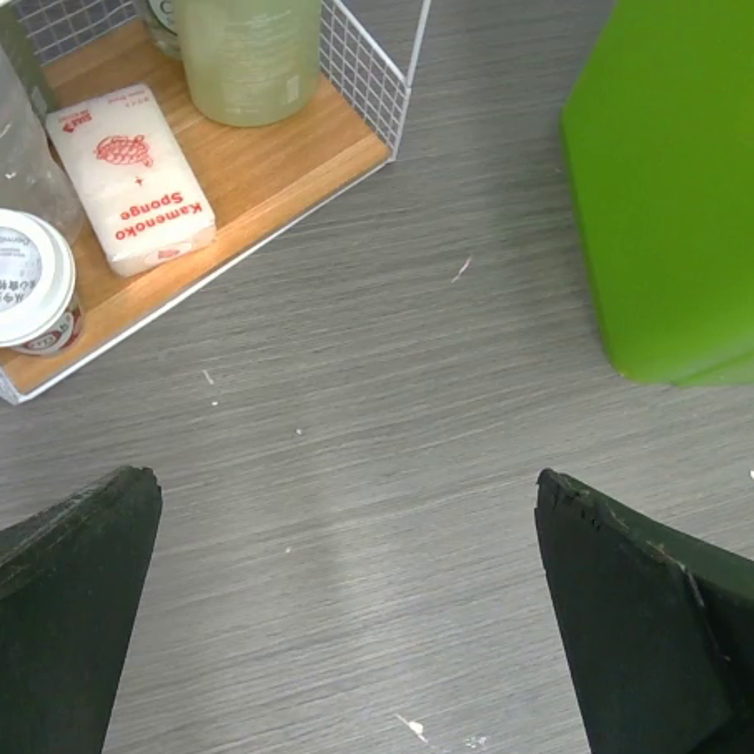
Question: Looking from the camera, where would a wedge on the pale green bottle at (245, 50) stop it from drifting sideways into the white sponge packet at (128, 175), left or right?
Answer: Left.

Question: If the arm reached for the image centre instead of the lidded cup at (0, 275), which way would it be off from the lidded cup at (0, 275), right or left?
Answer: Right.

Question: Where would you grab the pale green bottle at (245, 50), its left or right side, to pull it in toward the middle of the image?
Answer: Right.

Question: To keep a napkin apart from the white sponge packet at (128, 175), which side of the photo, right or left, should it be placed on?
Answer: Right.

